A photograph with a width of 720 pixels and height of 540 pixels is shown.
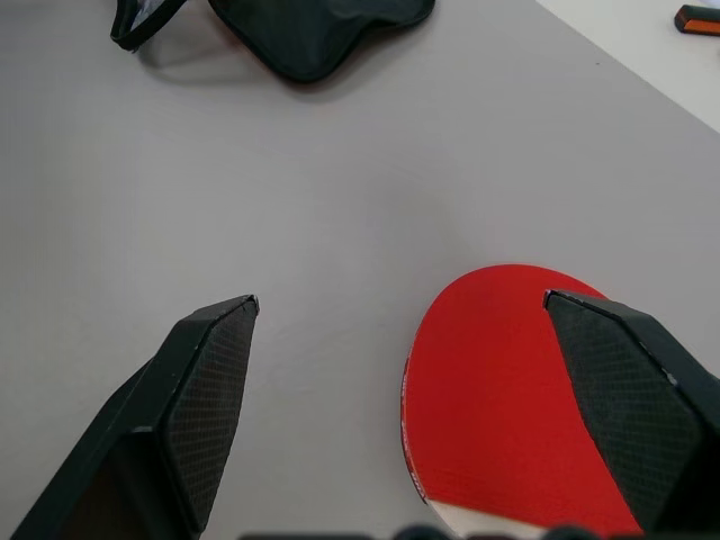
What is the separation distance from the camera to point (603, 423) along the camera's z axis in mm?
81

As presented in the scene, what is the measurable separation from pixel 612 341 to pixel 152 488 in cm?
7.8

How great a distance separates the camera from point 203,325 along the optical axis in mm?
77

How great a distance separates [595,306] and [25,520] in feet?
0.31

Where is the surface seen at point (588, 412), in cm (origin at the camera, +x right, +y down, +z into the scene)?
(4.6, 2.8, 8.6)

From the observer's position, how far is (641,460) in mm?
70

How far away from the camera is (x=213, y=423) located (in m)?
0.07

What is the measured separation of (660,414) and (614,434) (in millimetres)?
14

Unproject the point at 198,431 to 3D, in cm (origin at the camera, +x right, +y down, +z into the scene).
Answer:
(-2.4, 2.5, 6.9)

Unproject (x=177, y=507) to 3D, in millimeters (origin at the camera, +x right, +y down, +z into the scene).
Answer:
(-26, 35, 65)

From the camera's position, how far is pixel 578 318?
0.297ft

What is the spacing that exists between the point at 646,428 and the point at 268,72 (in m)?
0.31

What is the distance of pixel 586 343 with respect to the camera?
8.7cm

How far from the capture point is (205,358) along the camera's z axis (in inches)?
2.81

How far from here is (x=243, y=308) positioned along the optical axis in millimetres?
95

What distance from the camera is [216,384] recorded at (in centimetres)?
7.6

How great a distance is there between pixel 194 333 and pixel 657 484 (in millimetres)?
77
